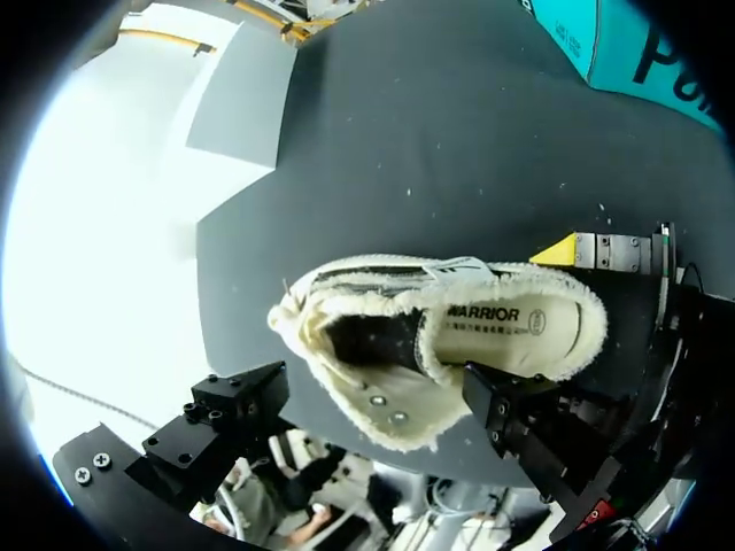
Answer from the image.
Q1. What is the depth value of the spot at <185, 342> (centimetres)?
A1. Roughly 105.3 centimetres from the viewpoint.

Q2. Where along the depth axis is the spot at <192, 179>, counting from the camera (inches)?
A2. Estimated at 10.1 inches.

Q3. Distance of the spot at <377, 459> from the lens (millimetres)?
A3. 234 millimetres from the camera.

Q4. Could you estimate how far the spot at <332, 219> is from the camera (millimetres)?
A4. About 246 millimetres.

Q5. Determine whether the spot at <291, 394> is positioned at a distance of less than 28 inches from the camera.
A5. Yes

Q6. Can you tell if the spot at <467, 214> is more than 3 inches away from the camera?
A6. Yes

